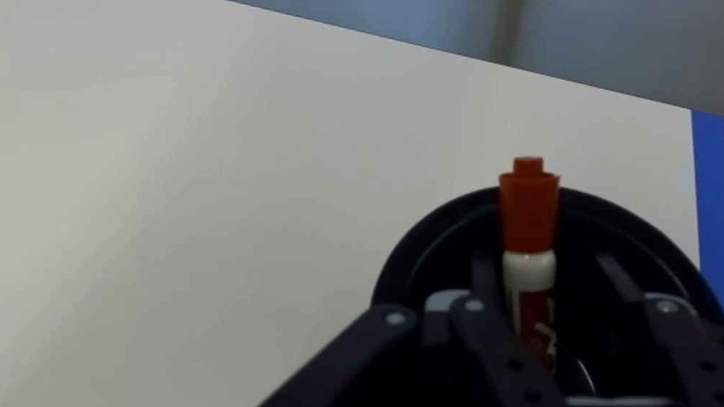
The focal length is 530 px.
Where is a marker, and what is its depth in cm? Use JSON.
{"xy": [527, 185], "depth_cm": 15.5}
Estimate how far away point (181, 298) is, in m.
0.24
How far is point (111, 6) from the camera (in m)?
0.35
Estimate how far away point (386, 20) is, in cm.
113.2
